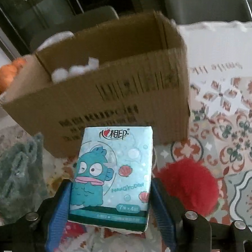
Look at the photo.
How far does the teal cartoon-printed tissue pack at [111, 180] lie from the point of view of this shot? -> 10.6 cm
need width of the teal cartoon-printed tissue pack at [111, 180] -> 5.0 cm
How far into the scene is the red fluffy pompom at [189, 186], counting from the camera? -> 15.3 cm
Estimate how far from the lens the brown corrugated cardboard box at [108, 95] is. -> 17.7 cm
